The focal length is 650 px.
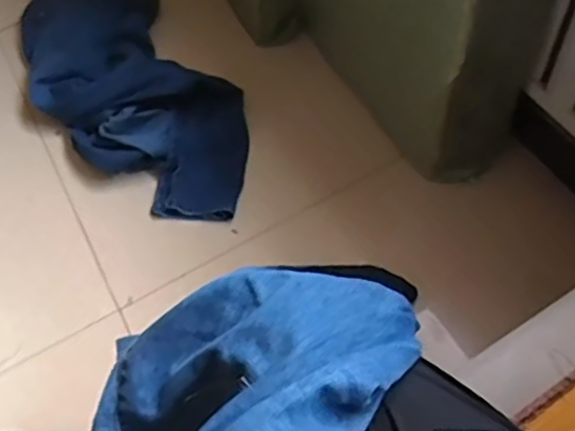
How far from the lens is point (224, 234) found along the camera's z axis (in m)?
1.228

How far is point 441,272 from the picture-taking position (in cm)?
132.1

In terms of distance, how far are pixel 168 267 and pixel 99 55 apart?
1.685 feet

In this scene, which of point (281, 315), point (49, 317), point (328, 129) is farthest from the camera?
point (328, 129)

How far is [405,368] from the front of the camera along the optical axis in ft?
1.588

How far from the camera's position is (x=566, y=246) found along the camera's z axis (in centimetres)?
122.9

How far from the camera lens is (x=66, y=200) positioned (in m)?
1.290

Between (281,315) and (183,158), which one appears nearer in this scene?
(281,315)

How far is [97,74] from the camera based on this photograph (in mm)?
1390

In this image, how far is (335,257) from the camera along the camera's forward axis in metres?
1.348

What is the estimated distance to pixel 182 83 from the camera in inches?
50.69

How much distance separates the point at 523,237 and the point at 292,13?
0.655m

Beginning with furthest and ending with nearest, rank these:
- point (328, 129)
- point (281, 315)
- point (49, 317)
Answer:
point (328, 129) → point (49, 317) → point (281, 315)

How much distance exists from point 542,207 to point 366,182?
0.337 metres

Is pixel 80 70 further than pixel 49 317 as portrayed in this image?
Yes

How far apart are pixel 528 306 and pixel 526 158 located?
28.2 centimetres

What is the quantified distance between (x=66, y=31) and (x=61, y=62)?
3.08 inches

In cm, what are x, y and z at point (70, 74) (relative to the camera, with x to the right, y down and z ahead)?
(-46.1, -30.2, 137.2)

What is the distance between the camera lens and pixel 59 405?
1.089m

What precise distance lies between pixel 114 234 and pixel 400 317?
81.4 centimetres

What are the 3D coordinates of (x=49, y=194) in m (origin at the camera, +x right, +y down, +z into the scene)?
(-0.469, -0.046, 1.299)

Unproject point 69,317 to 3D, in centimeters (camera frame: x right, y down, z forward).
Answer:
(-36.8, 16.7, 113.6)
